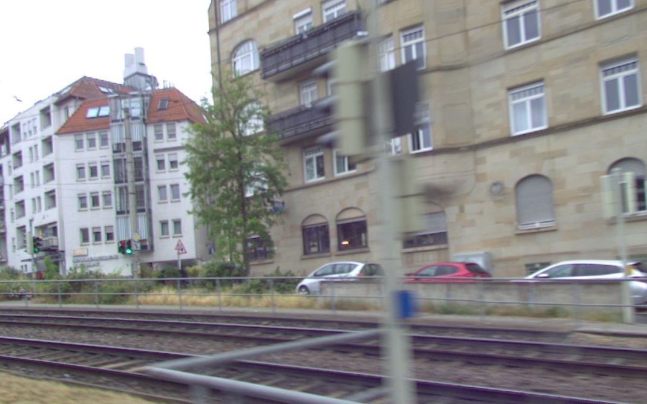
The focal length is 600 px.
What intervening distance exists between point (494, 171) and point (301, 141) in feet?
35.7

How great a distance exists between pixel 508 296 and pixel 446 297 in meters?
1.65

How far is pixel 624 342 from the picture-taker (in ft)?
32.2

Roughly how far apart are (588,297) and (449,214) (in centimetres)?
1253

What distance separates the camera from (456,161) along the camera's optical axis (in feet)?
81.6

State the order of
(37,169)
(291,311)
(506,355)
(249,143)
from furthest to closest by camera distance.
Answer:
(37,169) → (249,143) → (291,311) → (506,355)

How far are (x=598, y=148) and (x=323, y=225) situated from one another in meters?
13.5

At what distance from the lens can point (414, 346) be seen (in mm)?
11225

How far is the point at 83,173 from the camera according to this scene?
62.1 meters

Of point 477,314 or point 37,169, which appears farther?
point 37,169

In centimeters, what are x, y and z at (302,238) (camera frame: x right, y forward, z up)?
(-108, 3118, -187)

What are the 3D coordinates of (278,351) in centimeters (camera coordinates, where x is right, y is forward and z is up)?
(-83, 1099, -268)

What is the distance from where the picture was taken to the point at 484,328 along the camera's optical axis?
11376mm

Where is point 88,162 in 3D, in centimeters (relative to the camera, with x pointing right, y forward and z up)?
(-2221, 5834, 356)

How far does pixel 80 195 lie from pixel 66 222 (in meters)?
2.76

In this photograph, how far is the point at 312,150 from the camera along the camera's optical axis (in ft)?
102

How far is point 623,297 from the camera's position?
12.3m

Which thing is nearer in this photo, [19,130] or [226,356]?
[226,356]

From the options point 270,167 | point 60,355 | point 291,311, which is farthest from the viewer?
point 270,167

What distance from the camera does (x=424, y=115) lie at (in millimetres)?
4306

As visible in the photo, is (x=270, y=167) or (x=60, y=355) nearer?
(x=60, y=355)

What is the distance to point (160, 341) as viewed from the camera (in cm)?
1309

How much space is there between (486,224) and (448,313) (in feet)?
33.6
